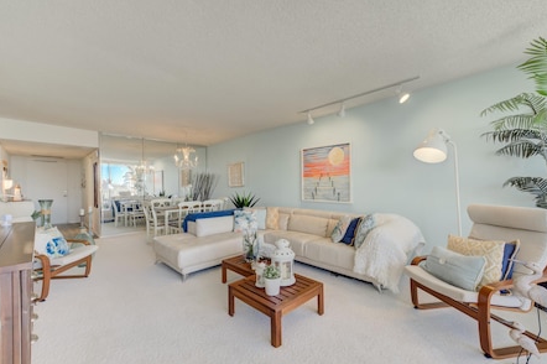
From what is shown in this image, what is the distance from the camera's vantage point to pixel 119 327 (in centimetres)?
204

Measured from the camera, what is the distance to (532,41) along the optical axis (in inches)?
87.5

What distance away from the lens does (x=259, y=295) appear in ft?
6.63

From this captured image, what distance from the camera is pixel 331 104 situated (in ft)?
12.6

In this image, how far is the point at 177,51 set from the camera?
7.83ft

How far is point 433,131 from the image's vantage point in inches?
103

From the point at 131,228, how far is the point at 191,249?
166 inches

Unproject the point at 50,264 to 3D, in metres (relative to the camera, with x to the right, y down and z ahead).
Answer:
(-2.44, 0.91, 2.62)

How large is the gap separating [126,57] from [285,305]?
109 inches

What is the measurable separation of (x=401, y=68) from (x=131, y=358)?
12.0ft

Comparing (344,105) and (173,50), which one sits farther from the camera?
(344,105)

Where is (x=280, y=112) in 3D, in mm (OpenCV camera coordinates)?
(120, -1184, 4261)

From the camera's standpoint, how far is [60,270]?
274 centimetres

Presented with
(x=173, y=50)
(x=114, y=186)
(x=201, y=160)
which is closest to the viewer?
(x=173, y=50)

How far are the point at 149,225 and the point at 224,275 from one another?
11.9ft

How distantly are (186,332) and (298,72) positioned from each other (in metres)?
2.84

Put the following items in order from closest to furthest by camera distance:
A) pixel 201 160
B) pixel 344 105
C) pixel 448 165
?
pixel 448 165 < pixel 344 105 < pixel 201 160

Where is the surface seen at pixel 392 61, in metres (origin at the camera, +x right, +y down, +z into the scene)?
(1.26, -1.25, 2.61)

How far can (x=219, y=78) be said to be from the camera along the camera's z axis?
2.98m

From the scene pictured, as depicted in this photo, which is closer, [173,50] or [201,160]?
[173,50]

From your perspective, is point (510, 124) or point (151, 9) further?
point (510, 124)

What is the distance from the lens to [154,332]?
197 centimetres

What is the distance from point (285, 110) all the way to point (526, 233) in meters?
3.34
